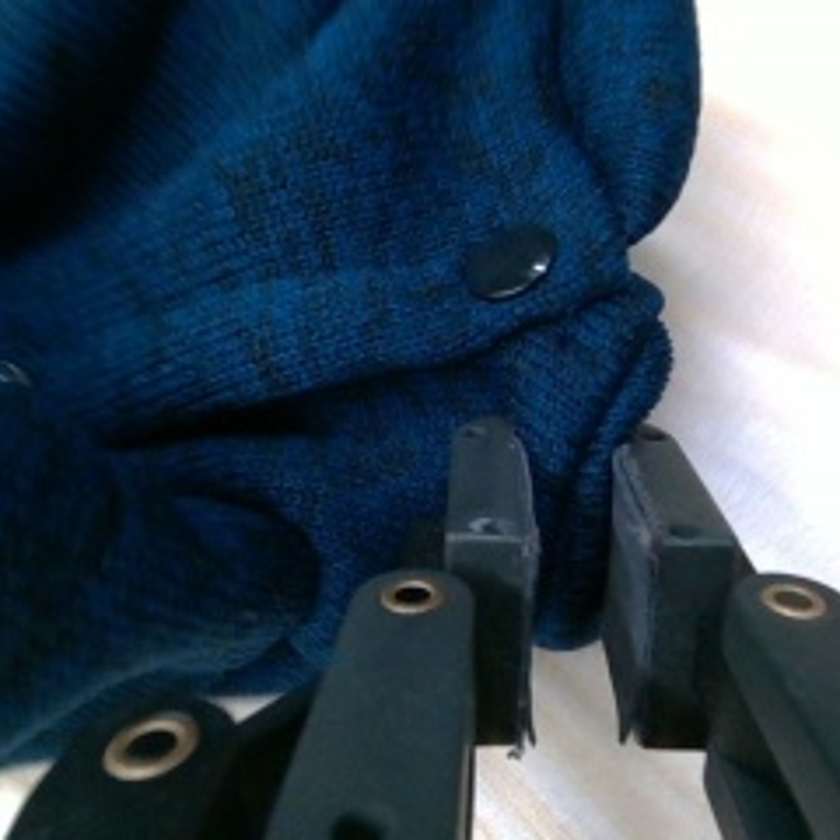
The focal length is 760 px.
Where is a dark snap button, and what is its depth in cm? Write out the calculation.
Position in the image: (512, 264)
Opposite edges: (470, 288), (554, 238)
Size in the image = √((554 − 470)² + (288 − 238)²) = 98 px
True size ≈ 1.2 cm
Distance from the camera = focal length × true size / size in the image = 760 × 1.2 / 98 = 9.3 cm
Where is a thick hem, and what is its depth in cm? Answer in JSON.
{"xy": [624, 351], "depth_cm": 9.6}
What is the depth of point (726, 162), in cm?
16.6
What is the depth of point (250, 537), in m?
0.099
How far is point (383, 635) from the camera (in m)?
0.064
